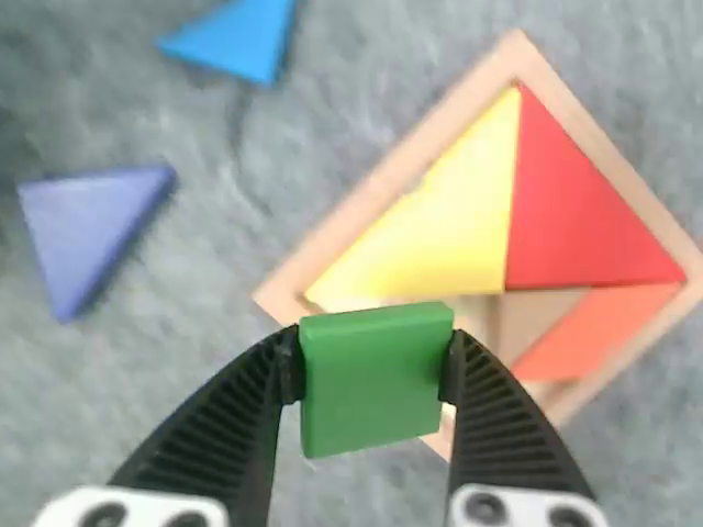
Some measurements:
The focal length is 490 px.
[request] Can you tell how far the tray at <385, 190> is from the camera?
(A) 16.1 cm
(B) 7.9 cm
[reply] A
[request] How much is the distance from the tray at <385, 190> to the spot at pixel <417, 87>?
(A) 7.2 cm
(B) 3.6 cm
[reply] B
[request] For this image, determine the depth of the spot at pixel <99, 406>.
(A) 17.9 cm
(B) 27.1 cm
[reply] A
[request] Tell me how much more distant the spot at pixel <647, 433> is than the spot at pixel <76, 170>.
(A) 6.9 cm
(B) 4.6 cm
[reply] B
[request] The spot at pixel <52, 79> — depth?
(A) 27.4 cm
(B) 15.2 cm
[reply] B
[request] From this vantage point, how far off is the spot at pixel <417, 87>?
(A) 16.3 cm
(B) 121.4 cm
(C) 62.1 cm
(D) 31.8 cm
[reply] A
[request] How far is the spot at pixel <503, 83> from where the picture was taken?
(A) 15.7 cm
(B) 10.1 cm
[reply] A
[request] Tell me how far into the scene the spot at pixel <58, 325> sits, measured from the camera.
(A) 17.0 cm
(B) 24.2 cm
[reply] A
